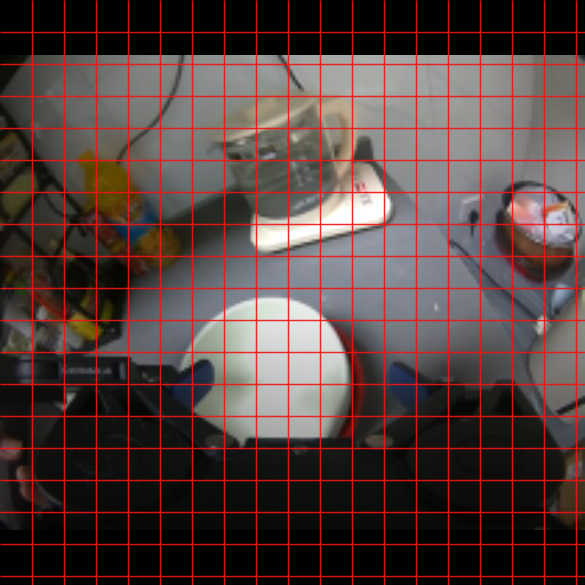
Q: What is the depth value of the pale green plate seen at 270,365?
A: The camera is separated from the pale green plate seen at 270,365 by 27.4 centimetres.
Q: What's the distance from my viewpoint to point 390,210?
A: As far as I can tell, point 390,210 is 37.4 centimetres from the camera.
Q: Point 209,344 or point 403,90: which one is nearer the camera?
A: When point 209,344 and point 403,90 are compared by distance to the camera, the closer is point 209,344.
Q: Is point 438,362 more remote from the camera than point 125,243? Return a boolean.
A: false
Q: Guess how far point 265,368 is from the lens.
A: Point 265,368 sits 27.5 centimetres from the camera.
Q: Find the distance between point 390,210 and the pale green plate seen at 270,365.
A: The vector from point 390,210 to the pale green plate seen at 270,365 has a length of 27.6 centimetres.
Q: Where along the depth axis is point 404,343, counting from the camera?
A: Measured from the camera, point 404,343 is 29.0 centimetres away.
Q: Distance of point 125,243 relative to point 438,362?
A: The actual distance between point 438,362 and point 125,243 is close to 57.0 centimetres.
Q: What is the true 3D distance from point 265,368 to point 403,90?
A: A string stretched from point 265,368 to point 403,90 would measure 55.1 centimetres.
